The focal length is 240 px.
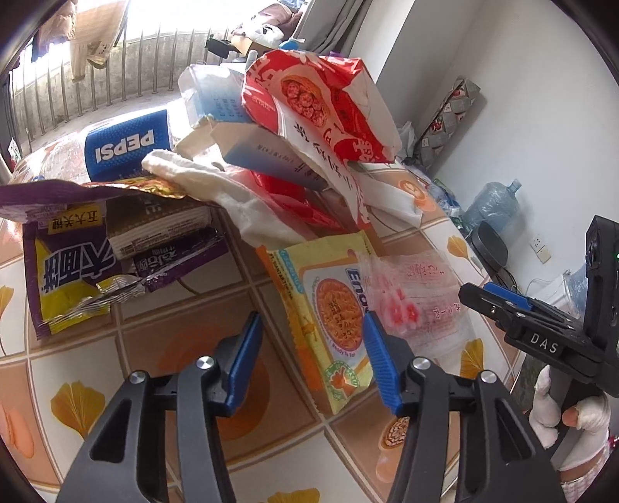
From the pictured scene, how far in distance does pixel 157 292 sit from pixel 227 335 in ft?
0.187

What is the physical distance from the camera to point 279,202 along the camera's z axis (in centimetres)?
15.3

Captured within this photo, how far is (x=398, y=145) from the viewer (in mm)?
190

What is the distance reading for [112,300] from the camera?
0.119 meters

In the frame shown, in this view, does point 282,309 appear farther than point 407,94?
No

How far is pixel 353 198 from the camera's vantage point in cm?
19.6

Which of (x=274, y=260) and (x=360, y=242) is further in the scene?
(x=360, y=242)

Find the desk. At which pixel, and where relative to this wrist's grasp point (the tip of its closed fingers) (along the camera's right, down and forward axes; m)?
[186, 333], offset (-0.076, 0.010, -0.003)

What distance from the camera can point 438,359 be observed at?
0.523 ft

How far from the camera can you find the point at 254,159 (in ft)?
0.441

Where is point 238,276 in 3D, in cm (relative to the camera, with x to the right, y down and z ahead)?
(-5.0, 1.1, 16.0)

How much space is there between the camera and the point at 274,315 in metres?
0.152

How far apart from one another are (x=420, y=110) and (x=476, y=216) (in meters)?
0.803

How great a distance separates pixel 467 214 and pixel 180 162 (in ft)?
4.805

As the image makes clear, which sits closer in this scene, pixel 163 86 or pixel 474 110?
pixel 474 110

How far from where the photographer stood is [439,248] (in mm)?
244

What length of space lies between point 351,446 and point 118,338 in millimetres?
162

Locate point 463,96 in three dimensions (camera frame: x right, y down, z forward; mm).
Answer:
(888, -953, 909)

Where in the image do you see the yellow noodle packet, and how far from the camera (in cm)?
[329, 310], 13.0 cm
